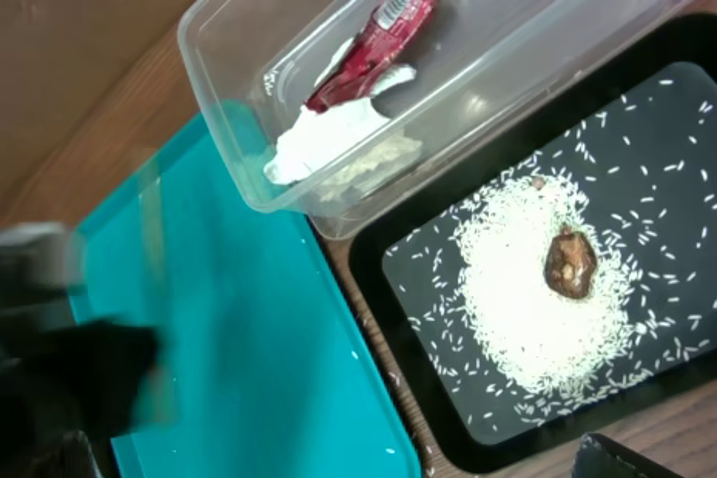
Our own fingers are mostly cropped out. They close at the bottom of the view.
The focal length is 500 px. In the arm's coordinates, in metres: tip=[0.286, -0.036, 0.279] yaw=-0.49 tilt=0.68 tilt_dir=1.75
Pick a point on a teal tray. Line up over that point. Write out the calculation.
Teal tray: at (278, 472)
Going straight down, the gripper lands at: (517, 360)
Offset right in the image ~ -0.197 m
Offset up in the image ~ -0.104 m
Image right, in the arm's axes = (cos(yaw), sin(yaw)) = (cos(-0.49), sin(-0.49)) = (0.882, -0.471)
Image up, in the arm's axes = (-sin(yaw), cos(yaw)) = (0.471, 0.882)
Move = offset right * image right + offset up * image up = -0.197 * (0.882, -0.471) + (-0.104) * (0.471, 0.882) = (-0.223, 0.001) m
New position = tip + move = (0.286, -0.036) + (-0.223, 0.001) = (0.063, -0.035) m
Length of the move = sqrt((-0.223)**2 + 0.001**2) = 0.223 m
Already lined up (within 0.02 m)? 0.223 >= 0.02, so no
